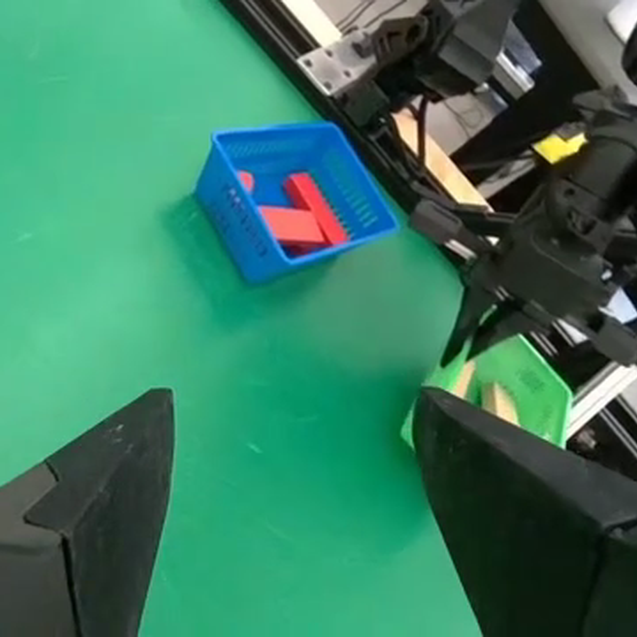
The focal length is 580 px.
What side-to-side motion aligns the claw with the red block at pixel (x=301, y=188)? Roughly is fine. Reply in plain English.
Around 4 cm to the right.
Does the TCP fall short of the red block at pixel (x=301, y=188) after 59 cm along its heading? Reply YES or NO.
NO
